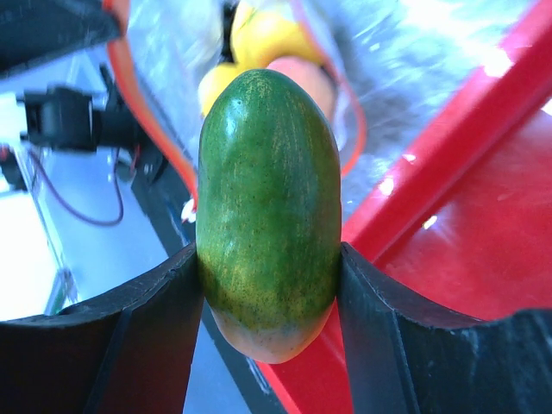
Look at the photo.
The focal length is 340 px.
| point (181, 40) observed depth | 46.1 cm |
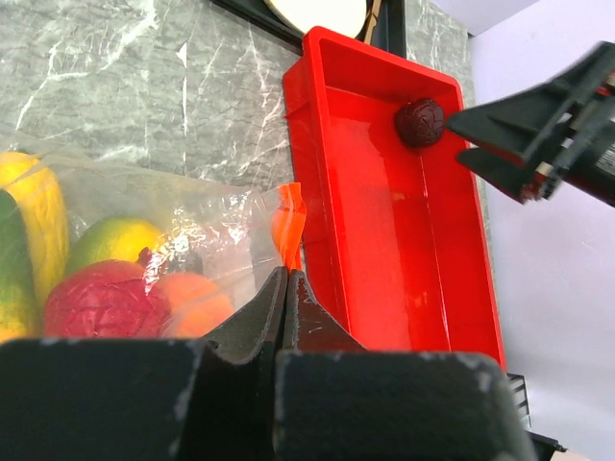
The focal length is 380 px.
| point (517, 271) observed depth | 72.4 cm |
